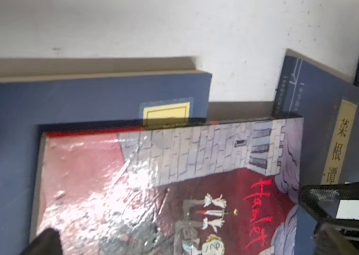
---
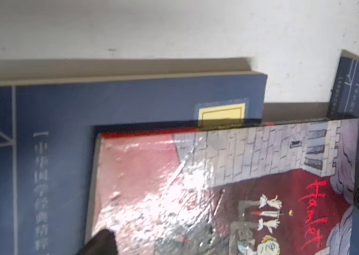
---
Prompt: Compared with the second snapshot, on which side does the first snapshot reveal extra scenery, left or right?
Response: right

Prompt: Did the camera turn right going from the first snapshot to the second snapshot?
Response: no

